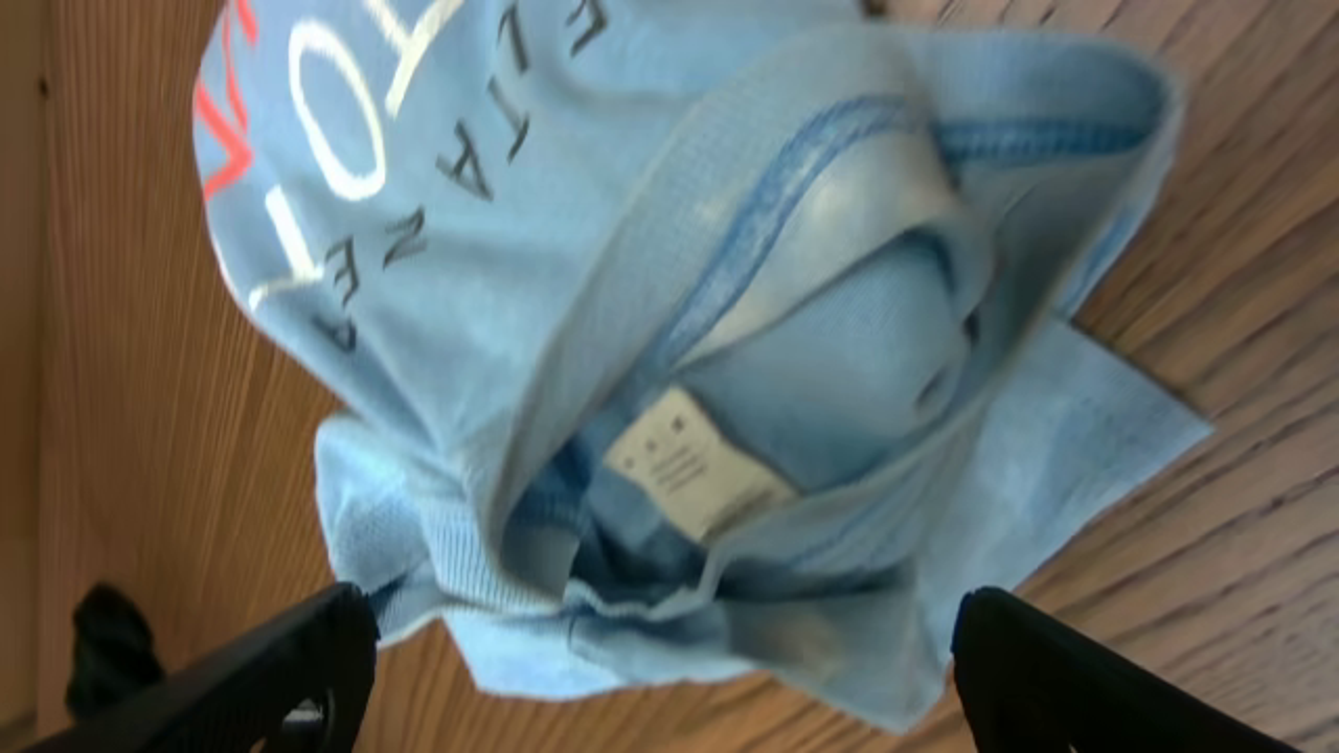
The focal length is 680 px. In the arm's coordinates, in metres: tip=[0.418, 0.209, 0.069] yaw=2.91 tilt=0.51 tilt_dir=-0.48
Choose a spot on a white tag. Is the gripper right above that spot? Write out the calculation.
White tag: pixel (737, 484)
Going straight down, the gripper lands at: (762, 503)
Offset right in the image ~ -0.005 m
Offset up in the image ~ 0.004 m
Image right, in the arm's axes = (cos(yaw), sin(yaw)) = (cos(2.91), sin(2.91)) = (-0.973, 0.230)
Image up, in the arm's axes = (-sin(yaw), cos(yaw)) = (-0.230, -0.973)
Move = offset right * image right + offset up * image up = -0.005 * (-0.973, 0.230) + 0.004 * (-0.230, -0.973) = (0.004, -0.005) m
Goal = tip + move = (0.418, 0.209) + (0.004, -0.005) = (0.422, 0.204) m
Distance to move = sqrt(0.004**2 + (-0.005)**2) = 0.006 m
Lined up (within 0.02 m)? 0.006 < 0.02, so yes
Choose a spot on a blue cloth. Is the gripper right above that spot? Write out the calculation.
Blue cloth: pixel (574, 206)
Going straight down, the gripper lands at: (762, 503)
Offset right in the image ~ -0.037 m
Offset up in the image ~ 0.054 m
Image right, in the arm's axes = (cos(yaw), sin(yaw)) = (cos(2.91), sin(2.91)) = (-0.973, 0.230)
Image up, in the arm's axes = (-sin(yaw), cos(yaw)) = (-0.230, -0.973)
Move = offset right * image right + offset up * image up = -0.037 * (-0.973, 0.230) + 0.054 * (-0.230, -0.973) = (0.024, -0.061) m
Goal = tip + move = (0.418, 0.209) + (0.024, -0.061) = (0.442, 0.148) m
Distance to move = sqrt(0.024**2 + (-0.061)**2) = 0.066 m
Lined up (within 0.02 m)? 0.066 >= 0.02, so no
